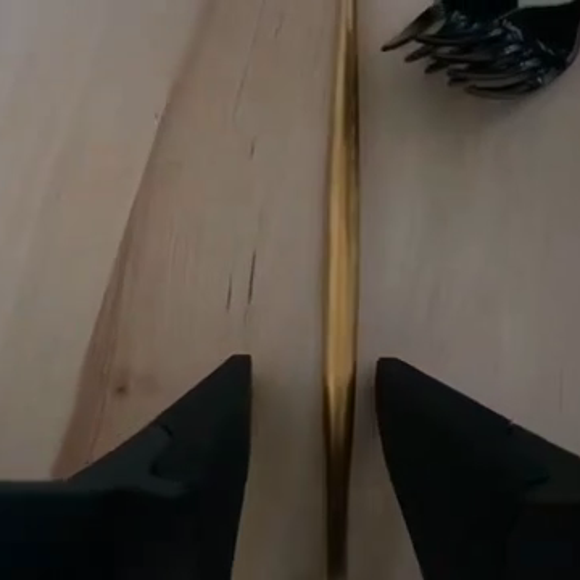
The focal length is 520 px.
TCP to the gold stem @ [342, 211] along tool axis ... 2.4 centimetres
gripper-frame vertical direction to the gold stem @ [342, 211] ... up
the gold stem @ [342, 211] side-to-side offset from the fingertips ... 0.6 centimetres right
